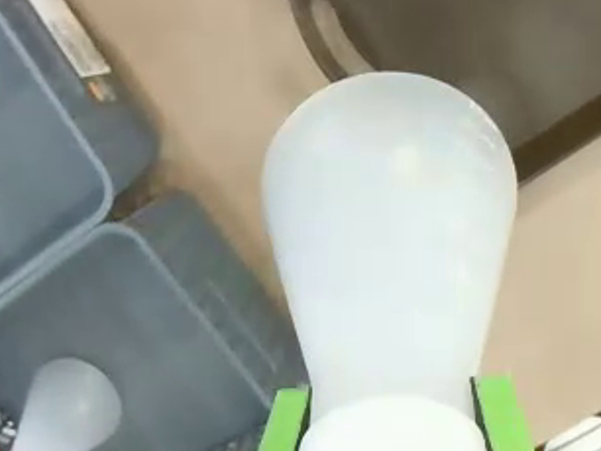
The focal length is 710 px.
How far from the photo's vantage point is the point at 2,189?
21.64 inches

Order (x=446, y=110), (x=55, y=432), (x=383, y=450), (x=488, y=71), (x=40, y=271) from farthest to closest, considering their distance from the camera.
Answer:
(x=55, y=432) → (x=488, y=71) → (x=40, y=271) → (x=446, y=110) → (x=383, y=450)

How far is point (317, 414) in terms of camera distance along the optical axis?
134 mm

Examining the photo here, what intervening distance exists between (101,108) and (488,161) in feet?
1.08

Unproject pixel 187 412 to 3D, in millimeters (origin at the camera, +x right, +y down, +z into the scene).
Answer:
(-97, 159, 591)

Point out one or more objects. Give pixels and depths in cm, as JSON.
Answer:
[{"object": "translucent white conical flask", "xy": [387, 242], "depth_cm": 16.0}]

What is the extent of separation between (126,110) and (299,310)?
1.220 ft

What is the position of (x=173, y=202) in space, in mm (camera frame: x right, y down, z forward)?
(-89, -16, 499)

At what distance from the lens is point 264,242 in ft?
1.78

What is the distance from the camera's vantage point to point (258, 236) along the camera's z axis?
54.3 cm

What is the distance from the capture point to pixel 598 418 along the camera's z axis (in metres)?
0.70

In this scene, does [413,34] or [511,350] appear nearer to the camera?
[413,34]

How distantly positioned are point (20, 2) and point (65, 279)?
0.784 ft

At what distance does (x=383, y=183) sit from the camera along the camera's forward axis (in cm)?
17.4

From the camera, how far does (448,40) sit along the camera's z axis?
0.47 m

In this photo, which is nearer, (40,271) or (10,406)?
(40,271)

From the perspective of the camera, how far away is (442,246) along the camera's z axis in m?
0.16

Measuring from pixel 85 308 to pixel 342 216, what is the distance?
45.2 cm
